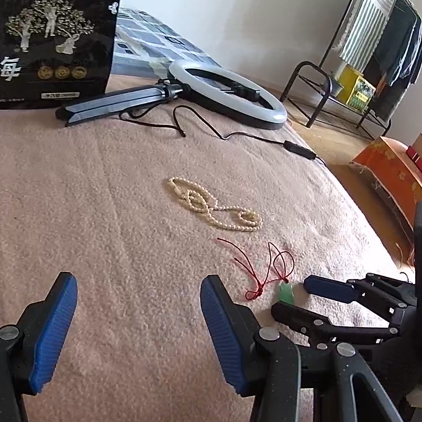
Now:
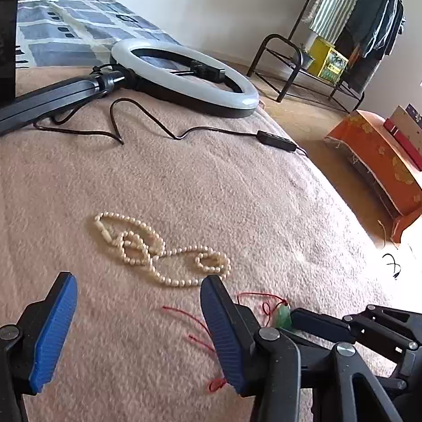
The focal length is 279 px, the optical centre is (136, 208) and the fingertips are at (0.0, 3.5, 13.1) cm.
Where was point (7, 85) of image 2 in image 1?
[101, 82]
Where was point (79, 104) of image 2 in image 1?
[150, 106]
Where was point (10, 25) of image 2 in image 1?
[109, 39]
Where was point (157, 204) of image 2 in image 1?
[210, 178]
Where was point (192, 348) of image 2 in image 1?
[237, 267]
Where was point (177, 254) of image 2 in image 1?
[225, 210]
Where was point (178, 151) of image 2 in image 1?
[224, 147]
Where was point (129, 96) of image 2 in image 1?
[186, 104]
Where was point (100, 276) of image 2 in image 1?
[174, 214]
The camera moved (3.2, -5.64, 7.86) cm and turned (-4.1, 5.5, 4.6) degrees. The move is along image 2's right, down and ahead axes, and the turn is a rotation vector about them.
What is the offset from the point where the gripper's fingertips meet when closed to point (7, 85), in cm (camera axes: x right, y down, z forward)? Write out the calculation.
Same point in image 1: (101, 82)
Lens distortion: too large to triangulate
Depth by eye ≈ 21.2 cm
Right of the camera ≈ -11.6 cm
Down from the camera ≈ -11.0 cm
Offset = (right, down, depth) - fingertips = (-11.6, -11.0, 21.2) - (0.0, 3.5, 13.1) = (-11.6, -14.5, 8.1) cm
Between the fingers? no
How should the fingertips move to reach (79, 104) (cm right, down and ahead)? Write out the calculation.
Same point in image 1: (150, 106)
Lens distortion: too large to triangulate
Depth by eye ≈ 27.4 cm
Right of the camera ≈ -6.0 cm
Down from the camera ≈ -10.9 cm
Offset = (right, down, depth) - fingertips = (-6.0, -10.9, 27.4) - (0.0, 3.5, 13.1) = (-6.0, -14.4, 14.3) cm
Between the fingers? no
